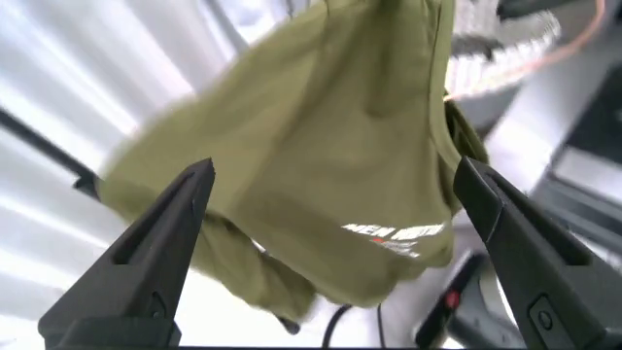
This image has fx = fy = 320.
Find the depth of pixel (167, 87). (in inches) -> about 45.4 in
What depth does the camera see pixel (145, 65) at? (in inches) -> about 41.6 in
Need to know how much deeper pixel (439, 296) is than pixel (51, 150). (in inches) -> about 9.7 in
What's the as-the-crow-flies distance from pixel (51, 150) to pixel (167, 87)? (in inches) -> about 28.9 in
